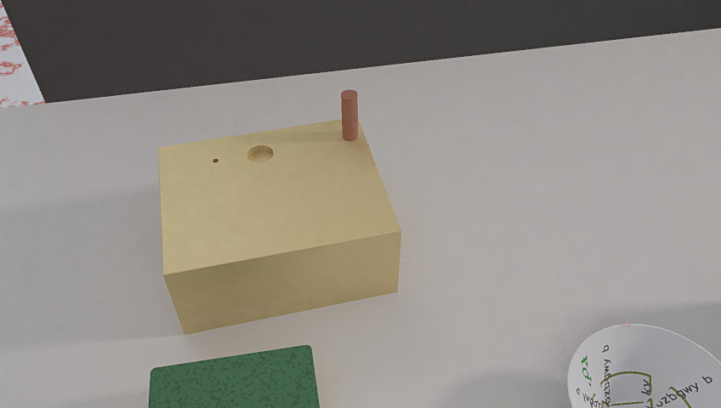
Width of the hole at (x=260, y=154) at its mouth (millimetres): 20
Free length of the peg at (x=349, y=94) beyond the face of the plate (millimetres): 40
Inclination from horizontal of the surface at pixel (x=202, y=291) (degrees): 90
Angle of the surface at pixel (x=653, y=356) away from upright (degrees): 38
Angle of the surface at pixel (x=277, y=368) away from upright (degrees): 90
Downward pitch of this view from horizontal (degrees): 46
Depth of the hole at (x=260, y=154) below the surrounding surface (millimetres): 7
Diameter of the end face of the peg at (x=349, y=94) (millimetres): 12
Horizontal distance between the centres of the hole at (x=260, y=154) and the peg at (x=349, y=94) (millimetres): 71
